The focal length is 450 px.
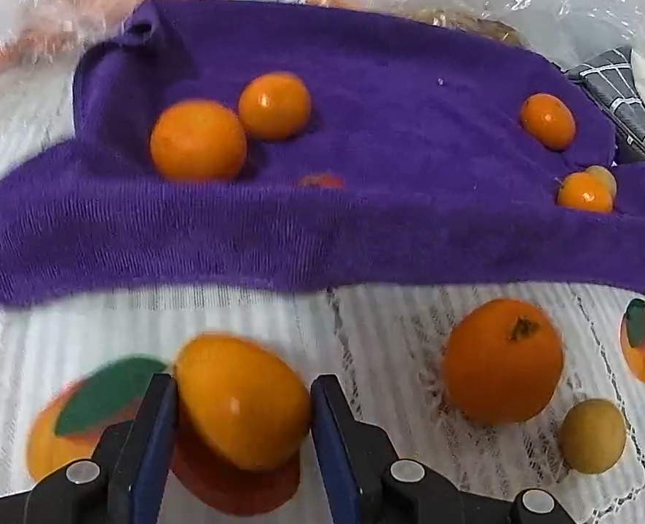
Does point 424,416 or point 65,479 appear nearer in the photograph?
point 65,479

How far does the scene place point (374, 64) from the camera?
0.297 meters

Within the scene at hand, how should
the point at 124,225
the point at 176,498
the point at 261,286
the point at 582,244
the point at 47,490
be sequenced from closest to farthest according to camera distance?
the point at 47,490, the point at 176,498, the point at 124,225, the point at 261,286, the point at 582,244

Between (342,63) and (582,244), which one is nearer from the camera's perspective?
(582,244)

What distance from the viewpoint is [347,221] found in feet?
0.484

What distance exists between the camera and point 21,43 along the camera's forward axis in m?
0.217

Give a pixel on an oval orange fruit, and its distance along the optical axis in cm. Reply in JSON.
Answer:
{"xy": [244, 403], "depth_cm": 10.3}

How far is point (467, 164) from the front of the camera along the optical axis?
235 mm

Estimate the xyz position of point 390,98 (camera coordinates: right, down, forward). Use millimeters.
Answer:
(45, -101, 266)

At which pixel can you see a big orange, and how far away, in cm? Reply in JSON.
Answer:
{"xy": [503, 362], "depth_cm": 12.4}

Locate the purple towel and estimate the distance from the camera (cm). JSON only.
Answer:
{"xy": [397, 220], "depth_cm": 15.1}

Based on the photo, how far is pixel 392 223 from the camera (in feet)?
0.499

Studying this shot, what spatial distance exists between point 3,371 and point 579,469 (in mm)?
202

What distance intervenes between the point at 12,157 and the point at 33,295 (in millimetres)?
96

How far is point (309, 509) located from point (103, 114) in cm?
15.9

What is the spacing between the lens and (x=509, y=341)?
0.412ft

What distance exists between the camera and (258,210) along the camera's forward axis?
0.139m

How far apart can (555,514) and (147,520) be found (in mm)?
77

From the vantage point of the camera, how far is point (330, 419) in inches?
3.88

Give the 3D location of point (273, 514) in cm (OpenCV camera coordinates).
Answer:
(-1.1, 7.0, 11.0)
